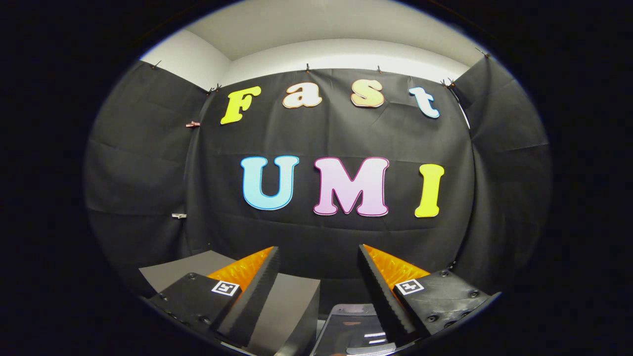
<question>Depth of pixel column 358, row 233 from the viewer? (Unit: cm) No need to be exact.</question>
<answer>Relative to the camera, pixel column 358, row 233 sits at a depth of 75 cm.</answer>
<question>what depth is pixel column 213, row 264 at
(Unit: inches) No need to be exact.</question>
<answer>Relative to the camera, pixel column 213, row 264 sits at a depth of 13 in.</answer>
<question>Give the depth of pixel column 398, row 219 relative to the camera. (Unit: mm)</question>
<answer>The z-distance from the camera to pixel column 398, row 219 is 725 mm.</answer>
